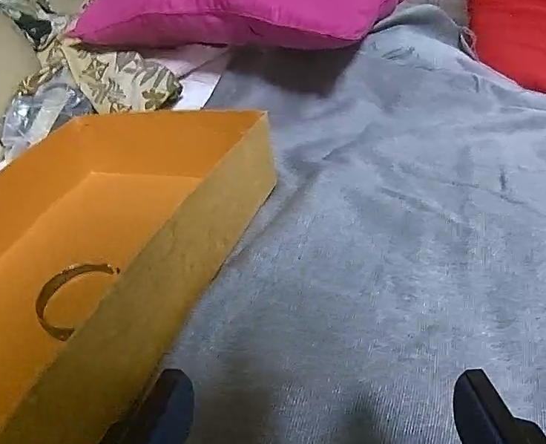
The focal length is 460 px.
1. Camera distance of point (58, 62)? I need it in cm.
Around 57.3 cm.
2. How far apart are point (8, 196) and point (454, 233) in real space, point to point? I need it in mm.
roughly 344 mm
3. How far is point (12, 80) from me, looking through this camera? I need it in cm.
Approximately 57.4 cm.
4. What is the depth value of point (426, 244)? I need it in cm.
Estimated at 28.5 cm.
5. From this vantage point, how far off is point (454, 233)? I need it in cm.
Its depth is about 29.2 cm.
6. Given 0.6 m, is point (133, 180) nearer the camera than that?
yes
